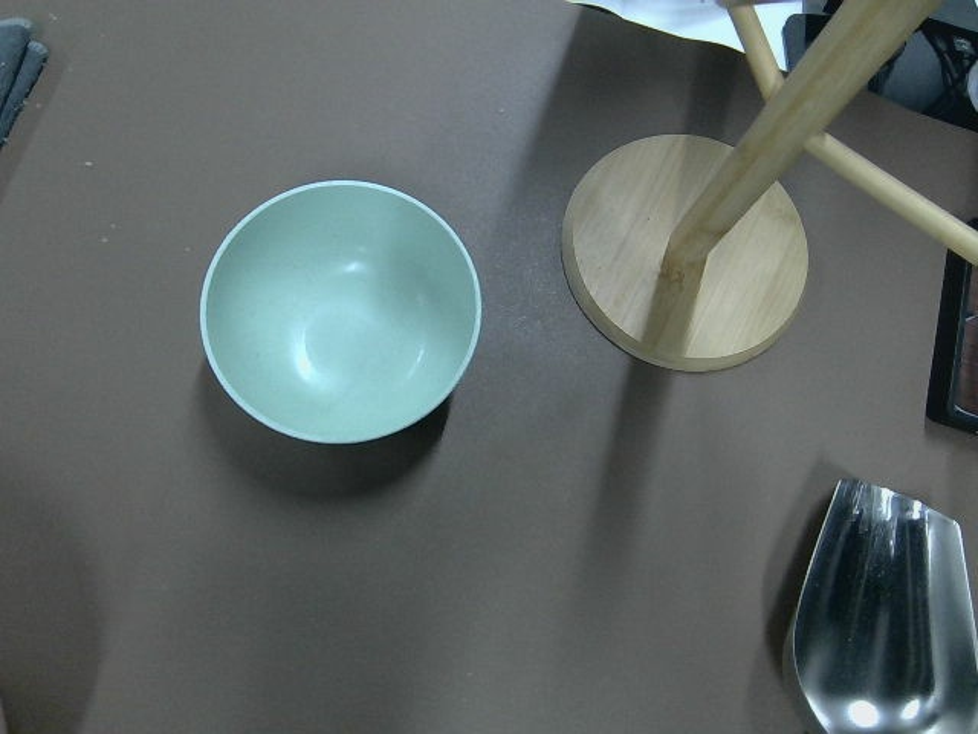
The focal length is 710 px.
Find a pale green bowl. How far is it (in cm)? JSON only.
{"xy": [341, 302], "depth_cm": 39.1}
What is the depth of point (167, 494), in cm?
36.5
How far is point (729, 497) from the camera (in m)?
0.39
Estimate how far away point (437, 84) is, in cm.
44.4
